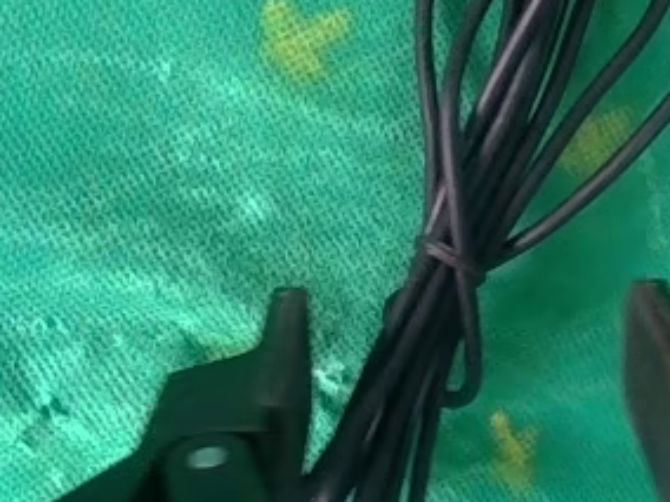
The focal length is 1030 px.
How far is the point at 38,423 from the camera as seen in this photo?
185 millimetres

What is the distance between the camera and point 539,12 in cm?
16.2

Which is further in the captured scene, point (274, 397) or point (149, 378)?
point (149, 378)

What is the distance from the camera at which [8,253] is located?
17.8cm

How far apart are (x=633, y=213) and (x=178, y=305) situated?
0.086 meters

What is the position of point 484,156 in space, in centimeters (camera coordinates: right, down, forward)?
(2.4, -1.5, 16.4)

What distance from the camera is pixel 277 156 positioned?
7.12 inches

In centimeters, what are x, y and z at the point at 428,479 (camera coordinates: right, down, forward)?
(1.7, 4.1, 18.2)

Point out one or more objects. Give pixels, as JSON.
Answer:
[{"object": "thin mouse cord", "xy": [510, 126]}]

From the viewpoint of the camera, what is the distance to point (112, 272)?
0.181m

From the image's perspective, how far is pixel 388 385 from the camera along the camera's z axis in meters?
0.169

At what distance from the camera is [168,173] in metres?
0.179

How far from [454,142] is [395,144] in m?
0.019

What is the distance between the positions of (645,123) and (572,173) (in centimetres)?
1.6

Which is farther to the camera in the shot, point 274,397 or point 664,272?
point 664,272

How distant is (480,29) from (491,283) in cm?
4.7

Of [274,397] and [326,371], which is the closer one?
[274,397]

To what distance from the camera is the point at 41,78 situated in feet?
0.569
